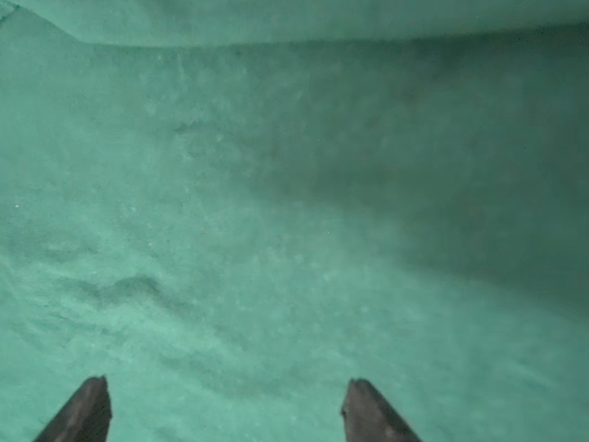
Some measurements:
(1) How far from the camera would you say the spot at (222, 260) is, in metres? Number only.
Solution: 0.154
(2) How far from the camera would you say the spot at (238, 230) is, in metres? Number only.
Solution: 0.149
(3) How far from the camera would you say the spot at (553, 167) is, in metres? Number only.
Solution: 0.123
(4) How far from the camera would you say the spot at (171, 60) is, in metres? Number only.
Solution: 0.136
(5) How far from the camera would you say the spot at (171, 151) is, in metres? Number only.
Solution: 0.146
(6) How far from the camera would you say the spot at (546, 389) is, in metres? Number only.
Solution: 0.141
